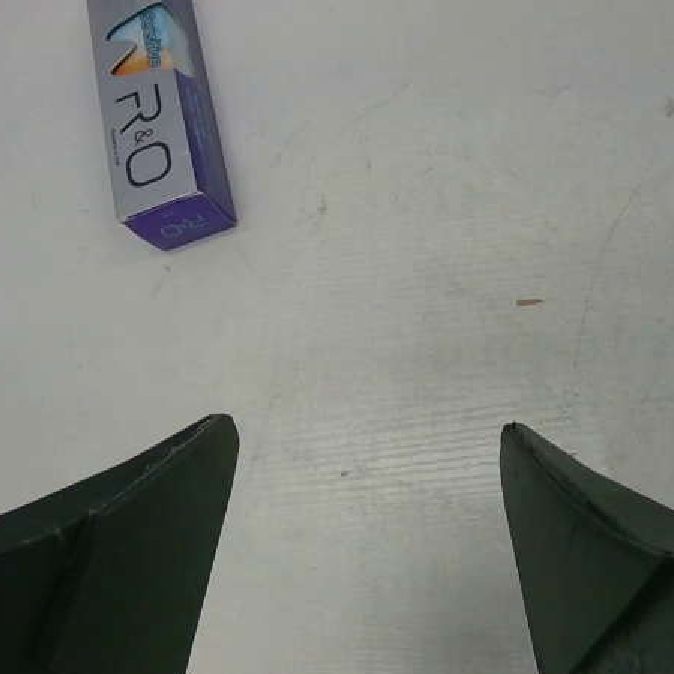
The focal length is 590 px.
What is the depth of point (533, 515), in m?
0.117
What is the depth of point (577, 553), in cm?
9.0
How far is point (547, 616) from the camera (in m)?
0.106
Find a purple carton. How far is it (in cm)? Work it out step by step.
Position in the image: (167, 164)
Edge pixels: (105, 129), (211, 108)
Size in pixels = sqrt((211 - 105)^2 + (129 - 108)^2) = 108 px
Physical size: about 6.1 cm
Distance = focal length * physical size / size in pixels = 590 * 6.1 / 108 = 33.3 cm
